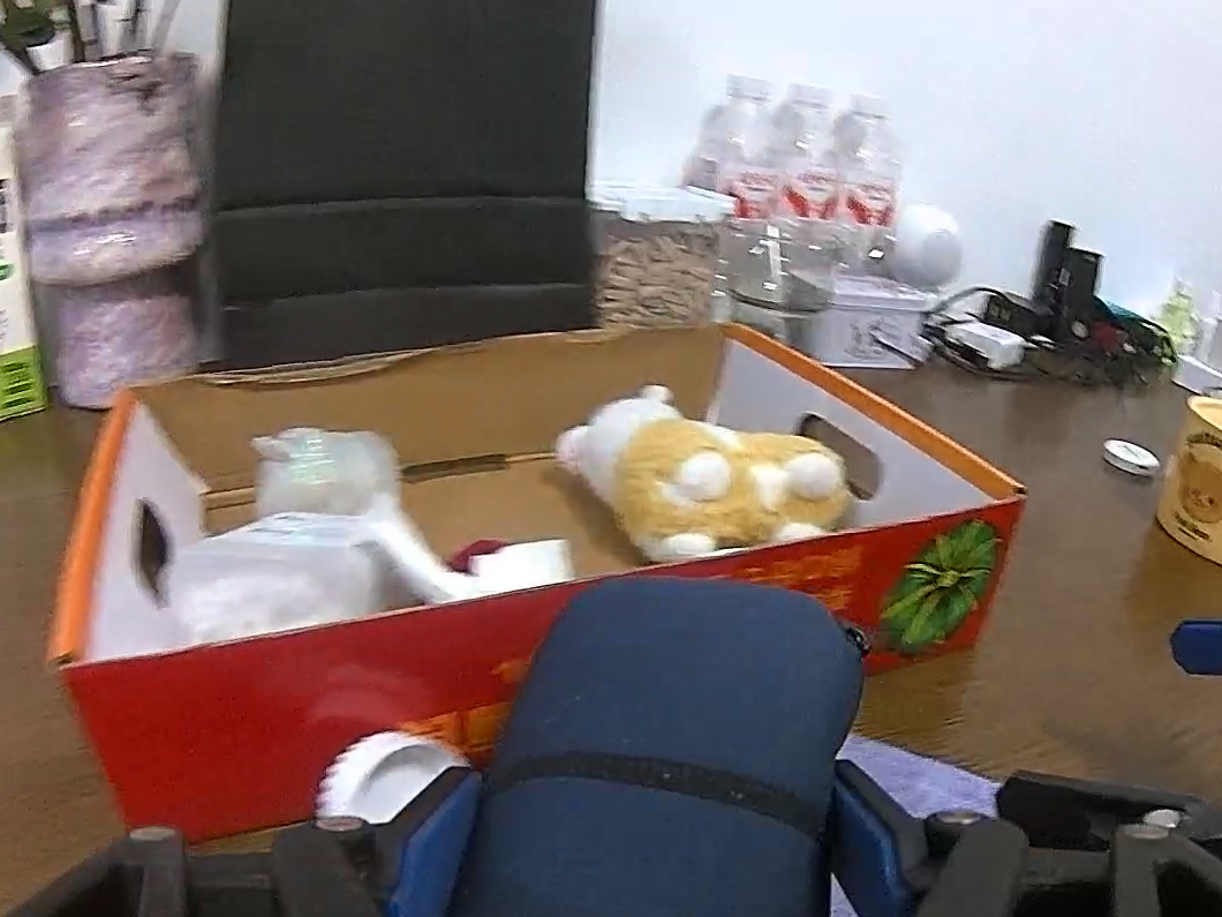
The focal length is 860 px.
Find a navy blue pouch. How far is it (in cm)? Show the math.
Pixel: (671, 753)
Opposite edges: (484, 785), (827, 829)
Span in the image = √((827 − 484)² + (829 − 785)²) = 346 px
Real span ≈ 5.6 cm
Distance = focal length × real span ÷ span in the image = 860 × 5.6 ÷ 346 = 13.9 cm
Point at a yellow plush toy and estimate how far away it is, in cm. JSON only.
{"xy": [718, 487], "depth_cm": 34.6}
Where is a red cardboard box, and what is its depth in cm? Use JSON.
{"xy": [256, 706], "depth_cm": 20.3}
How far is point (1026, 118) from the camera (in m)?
0.747
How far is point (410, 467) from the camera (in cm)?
43.1
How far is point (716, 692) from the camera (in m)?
0.143
